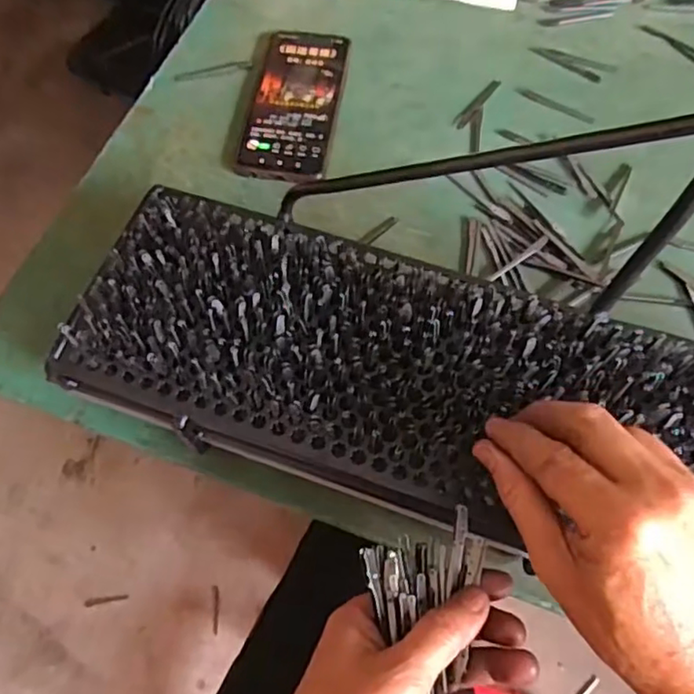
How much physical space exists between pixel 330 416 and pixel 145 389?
10.8 cm

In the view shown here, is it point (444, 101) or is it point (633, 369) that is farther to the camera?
point (444, 101)

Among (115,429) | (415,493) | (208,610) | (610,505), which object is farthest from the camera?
(208,610)

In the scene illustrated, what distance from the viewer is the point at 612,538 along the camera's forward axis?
222 millimetres

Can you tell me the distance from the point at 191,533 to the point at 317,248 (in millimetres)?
715

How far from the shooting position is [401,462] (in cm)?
32.6

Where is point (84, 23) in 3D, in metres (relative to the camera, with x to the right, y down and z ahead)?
(-0.638, -0.787, 1.474)

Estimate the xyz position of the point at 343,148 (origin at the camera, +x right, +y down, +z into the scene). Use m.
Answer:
(-0.003, -0.164, 0.502)

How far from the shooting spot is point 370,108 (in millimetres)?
523

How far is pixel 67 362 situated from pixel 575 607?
300 millimetres

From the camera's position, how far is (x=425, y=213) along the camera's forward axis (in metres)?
0.478

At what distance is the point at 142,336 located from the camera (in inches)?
13.68

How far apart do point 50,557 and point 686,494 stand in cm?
98.5

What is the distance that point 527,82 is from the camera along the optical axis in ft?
1.759

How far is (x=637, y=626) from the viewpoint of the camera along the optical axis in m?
0.226

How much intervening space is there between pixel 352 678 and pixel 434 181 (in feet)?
1.200

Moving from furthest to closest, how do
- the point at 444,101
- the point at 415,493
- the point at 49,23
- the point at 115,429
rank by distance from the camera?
the point at 49,23, the point at 444,101, the point at 115,429, the point at 415,493

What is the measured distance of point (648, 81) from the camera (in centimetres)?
54.1

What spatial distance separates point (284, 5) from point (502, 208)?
1.002 ft

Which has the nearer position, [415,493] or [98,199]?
[415,493]

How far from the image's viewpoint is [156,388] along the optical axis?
0.346 m

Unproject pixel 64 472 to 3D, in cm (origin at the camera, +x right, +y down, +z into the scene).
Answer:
(-46.8, 20.7, 100.4)

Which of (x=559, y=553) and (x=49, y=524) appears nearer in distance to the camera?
(x=559, y=553)
